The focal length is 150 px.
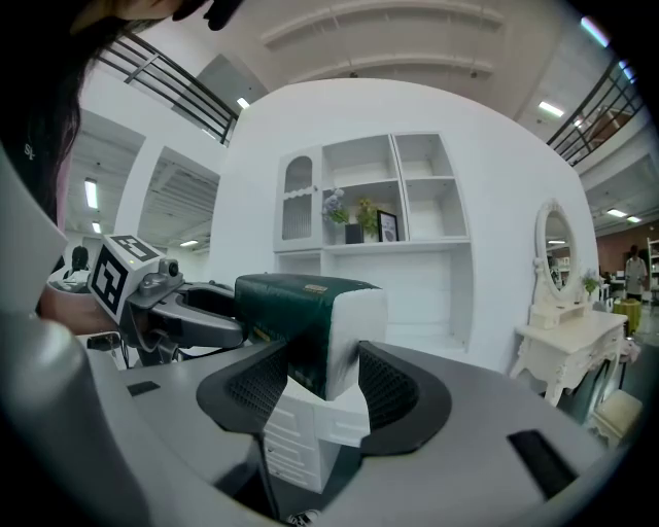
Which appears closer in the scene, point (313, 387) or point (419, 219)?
point (313, 387)

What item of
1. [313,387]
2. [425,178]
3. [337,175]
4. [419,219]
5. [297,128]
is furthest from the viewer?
[297,128]

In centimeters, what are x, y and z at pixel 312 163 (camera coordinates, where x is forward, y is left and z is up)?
(81.3, 9.2, 58.1)

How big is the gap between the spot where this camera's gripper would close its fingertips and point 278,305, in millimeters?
37

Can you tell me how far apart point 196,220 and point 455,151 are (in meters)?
4.775

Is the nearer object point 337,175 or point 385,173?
point 385,173

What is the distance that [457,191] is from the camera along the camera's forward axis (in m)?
0.578

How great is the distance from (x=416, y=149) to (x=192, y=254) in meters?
6.810

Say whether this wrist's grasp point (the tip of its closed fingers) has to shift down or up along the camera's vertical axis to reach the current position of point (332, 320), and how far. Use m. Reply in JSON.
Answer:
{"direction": "up", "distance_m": 0.019}

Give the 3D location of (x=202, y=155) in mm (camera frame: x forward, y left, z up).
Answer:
(1287, 1456, 1236)

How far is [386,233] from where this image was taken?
811mm

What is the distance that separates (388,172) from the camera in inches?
35.71

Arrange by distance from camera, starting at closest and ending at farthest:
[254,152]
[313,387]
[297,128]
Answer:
[313,387], [297,128], [254,152]

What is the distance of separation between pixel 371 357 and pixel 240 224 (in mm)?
1558

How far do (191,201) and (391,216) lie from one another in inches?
133.09

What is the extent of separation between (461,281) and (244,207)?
68.17 inches

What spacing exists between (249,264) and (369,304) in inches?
52.29

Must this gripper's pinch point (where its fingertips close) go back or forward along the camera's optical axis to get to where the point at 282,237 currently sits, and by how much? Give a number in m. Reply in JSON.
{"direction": "forward", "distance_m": 0.727}

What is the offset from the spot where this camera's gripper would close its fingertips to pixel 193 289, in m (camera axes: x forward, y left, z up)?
(0.062, 0.174, 0.017)

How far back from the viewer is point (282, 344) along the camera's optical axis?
10.0cm

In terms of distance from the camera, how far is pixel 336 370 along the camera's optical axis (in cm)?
9.1

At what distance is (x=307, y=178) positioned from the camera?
32.33 inches

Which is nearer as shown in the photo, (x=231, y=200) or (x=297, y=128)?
(x=297, y=128)

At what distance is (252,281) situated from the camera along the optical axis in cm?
13.1

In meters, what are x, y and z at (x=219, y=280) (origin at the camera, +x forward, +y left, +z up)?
(1.366, 1.083, -0.178)

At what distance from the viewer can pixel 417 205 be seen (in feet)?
2.783

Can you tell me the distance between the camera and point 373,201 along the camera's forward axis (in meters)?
0.876
